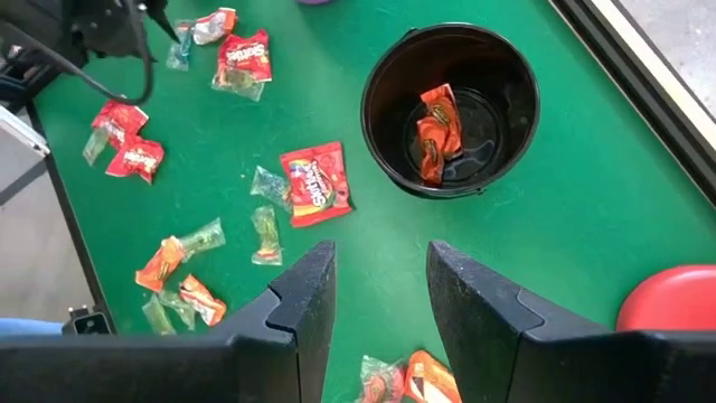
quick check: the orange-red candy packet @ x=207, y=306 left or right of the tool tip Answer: left
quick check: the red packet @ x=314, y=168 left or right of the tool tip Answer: left
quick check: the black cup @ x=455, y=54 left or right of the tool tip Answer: right
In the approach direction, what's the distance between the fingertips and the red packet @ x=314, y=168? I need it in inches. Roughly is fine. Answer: 13 in
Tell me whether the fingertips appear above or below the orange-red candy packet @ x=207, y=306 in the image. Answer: above
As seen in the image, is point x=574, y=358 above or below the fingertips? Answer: below
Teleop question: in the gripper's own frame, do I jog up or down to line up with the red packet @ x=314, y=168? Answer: down
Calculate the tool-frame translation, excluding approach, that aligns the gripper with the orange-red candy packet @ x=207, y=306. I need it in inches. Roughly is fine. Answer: left by 8 in, down by 10 in
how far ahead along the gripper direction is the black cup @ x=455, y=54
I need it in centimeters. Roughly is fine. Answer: 28 cm
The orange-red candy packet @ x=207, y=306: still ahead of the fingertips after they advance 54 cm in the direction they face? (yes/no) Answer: no
